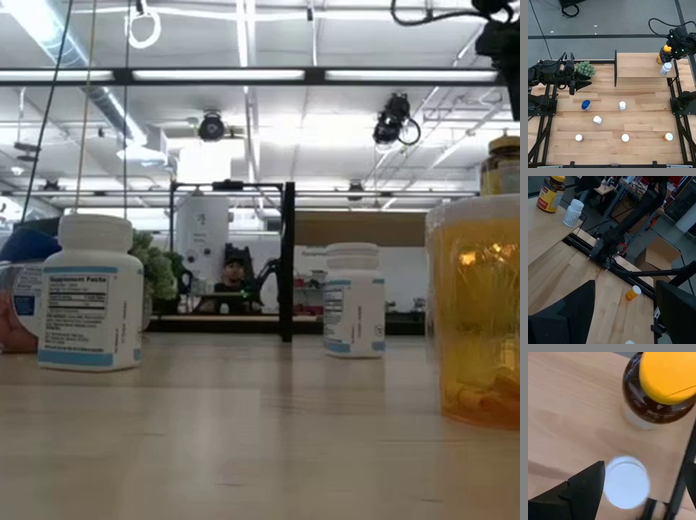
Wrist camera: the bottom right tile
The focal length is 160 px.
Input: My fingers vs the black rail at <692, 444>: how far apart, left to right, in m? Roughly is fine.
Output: 0.07 m to the right
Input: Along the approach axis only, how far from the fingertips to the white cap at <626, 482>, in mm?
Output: around 34 mm
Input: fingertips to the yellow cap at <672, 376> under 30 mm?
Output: no
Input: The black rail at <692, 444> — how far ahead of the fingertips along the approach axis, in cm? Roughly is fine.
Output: around 10 cm
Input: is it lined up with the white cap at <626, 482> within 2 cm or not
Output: no
